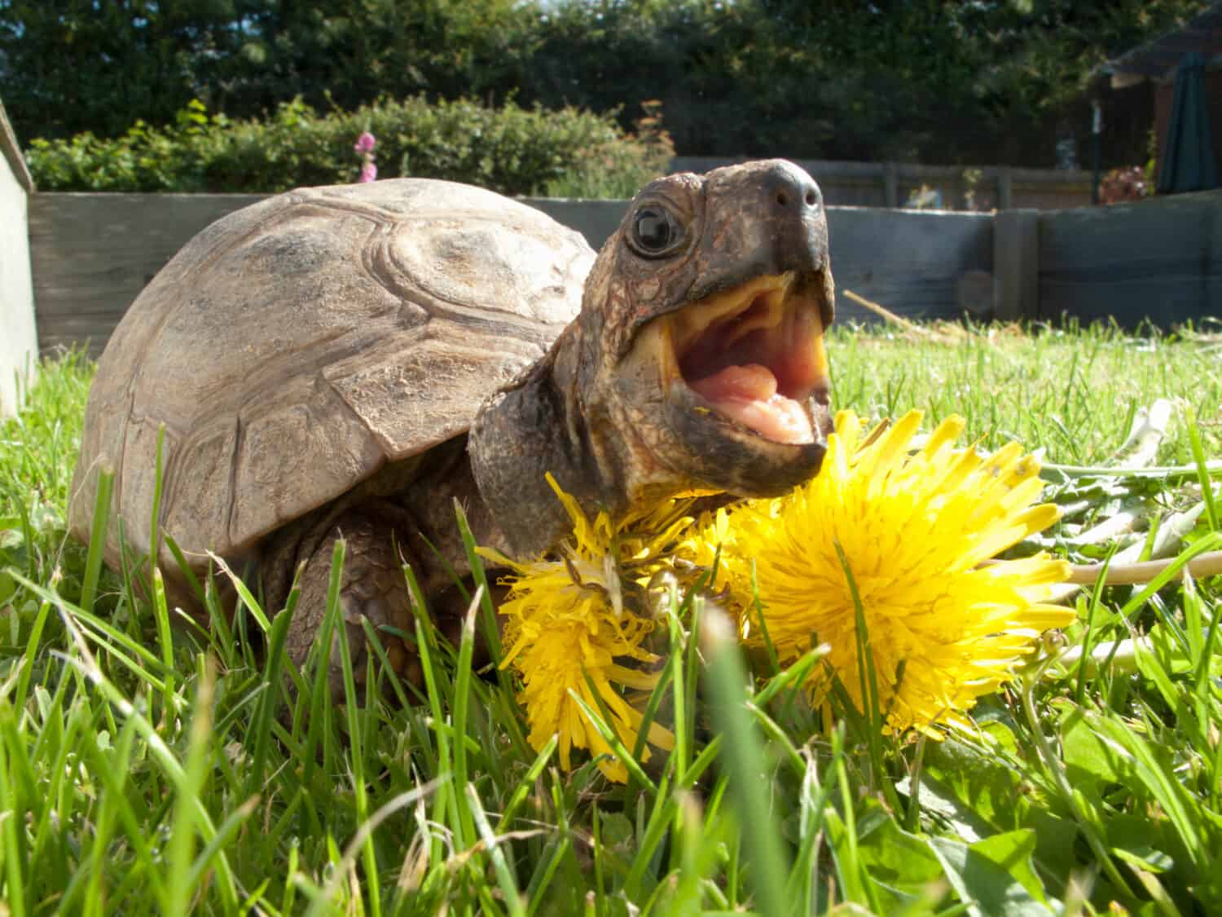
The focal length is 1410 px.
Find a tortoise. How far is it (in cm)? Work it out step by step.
Position in the image: (454, 381)
Edges: (82, 454), (828, 301)
Apparent span = sqrt((828 - 82)^2 + (454 - 301)^2) = 762 px
True span: about 13.0 cm
Distance = focal length * true span / apparent span = 1410 * 13.0 / 762 = 24.1 cm
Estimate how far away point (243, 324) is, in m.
0.264
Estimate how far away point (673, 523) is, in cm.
19.3
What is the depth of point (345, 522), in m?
0.243
